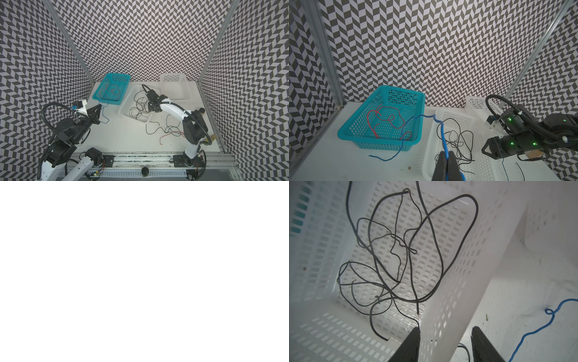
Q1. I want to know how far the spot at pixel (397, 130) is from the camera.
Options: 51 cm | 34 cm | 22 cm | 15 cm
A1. 51 cm

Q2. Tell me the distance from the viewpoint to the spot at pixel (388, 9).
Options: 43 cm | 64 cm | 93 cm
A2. 43 cm

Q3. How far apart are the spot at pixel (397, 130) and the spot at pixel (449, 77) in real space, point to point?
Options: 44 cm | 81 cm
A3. 44 cm

